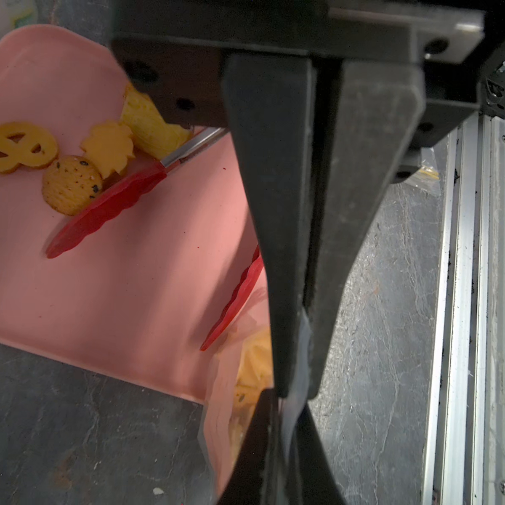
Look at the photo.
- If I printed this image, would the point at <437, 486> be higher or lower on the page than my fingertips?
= lower
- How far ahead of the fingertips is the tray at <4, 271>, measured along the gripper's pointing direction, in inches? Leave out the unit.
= 4
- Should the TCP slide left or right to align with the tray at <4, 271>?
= left
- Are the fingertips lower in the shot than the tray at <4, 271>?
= yes
